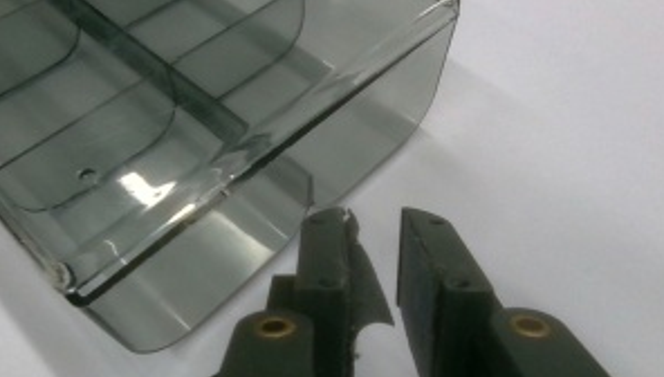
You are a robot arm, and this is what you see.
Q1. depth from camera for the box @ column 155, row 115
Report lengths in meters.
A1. 0.175m.

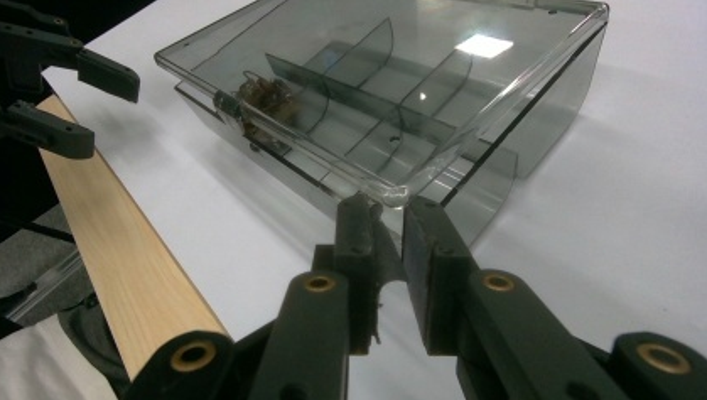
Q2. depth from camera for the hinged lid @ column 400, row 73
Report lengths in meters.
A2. 0.232m.

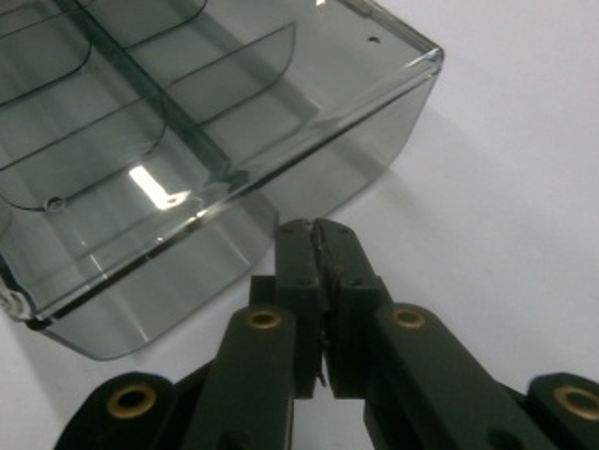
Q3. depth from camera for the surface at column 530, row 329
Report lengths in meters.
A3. 0.159m.

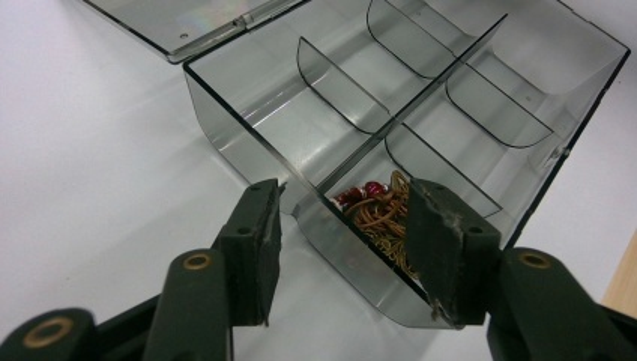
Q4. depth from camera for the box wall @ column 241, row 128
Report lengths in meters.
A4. 0.108m.

